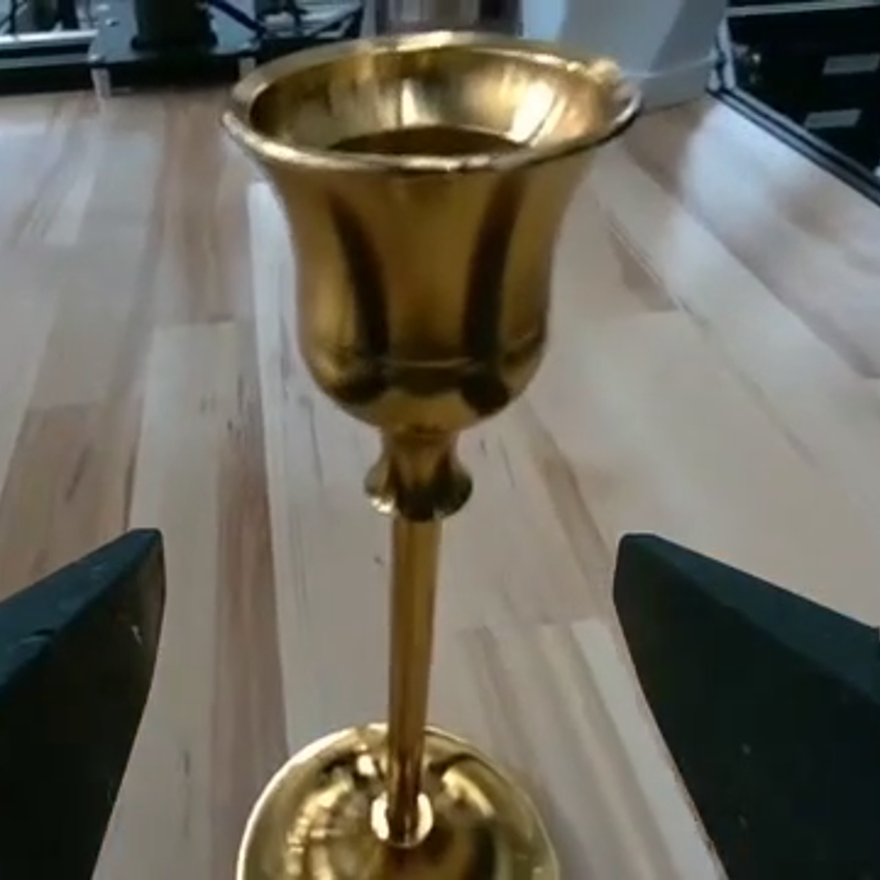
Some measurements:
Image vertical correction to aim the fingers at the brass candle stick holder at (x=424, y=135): up
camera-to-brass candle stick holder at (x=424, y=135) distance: 7.8 cm
